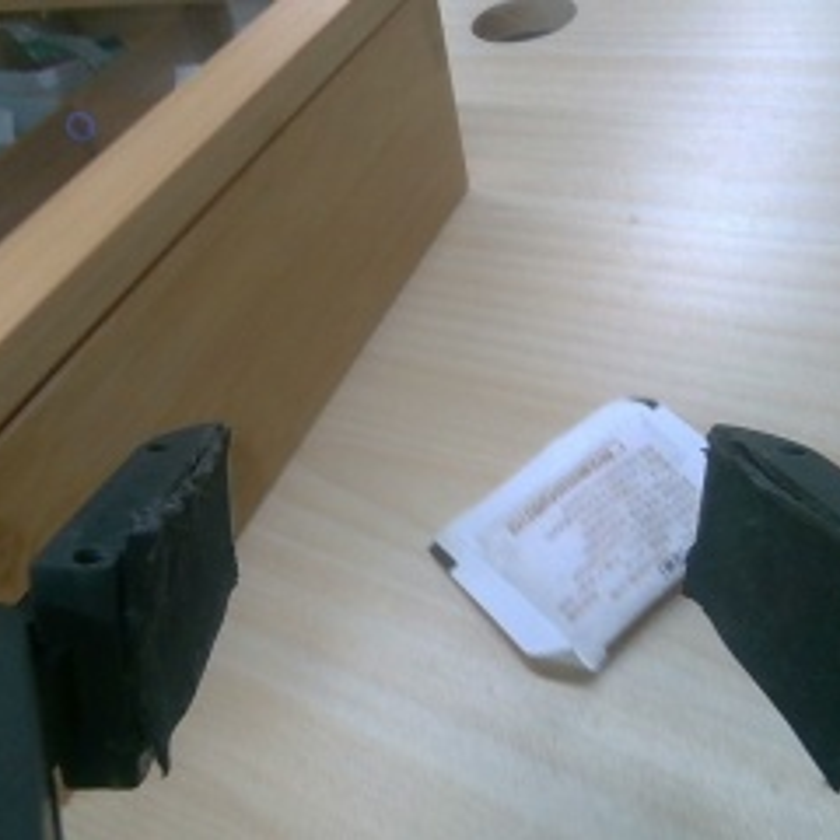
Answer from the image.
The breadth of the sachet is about 0.05 m.
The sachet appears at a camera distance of 0.17 m.
